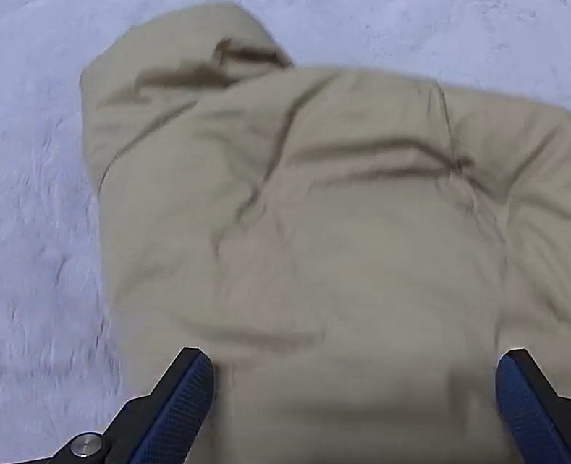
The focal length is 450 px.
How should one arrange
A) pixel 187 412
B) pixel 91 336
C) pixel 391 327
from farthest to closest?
pixel 91 336 > pixel 391 327 > pixel 187 412

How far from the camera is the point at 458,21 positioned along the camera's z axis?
0.321 meters

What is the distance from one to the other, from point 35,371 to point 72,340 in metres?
0.030

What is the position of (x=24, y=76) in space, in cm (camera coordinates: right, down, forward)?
(-21.0, -12.0, 29.7)

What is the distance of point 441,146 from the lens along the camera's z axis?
0.160 meters

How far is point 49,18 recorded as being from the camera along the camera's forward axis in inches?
12.69

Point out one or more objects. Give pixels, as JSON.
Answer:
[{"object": "tan padded jacket", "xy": [408, 248]}]

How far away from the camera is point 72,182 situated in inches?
10.03

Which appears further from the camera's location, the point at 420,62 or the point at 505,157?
the point at 420,62

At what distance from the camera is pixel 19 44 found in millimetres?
312

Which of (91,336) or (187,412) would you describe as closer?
(187,412)

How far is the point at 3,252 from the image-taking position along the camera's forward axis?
237 mm

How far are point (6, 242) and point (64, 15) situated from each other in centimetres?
20.9

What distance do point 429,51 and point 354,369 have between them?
26.7 centimetres

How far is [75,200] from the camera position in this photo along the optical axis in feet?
0.820

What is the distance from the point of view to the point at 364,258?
14.2 cm

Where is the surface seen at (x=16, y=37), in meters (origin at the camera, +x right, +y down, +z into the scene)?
(-0.243, -0.167, 0.316)
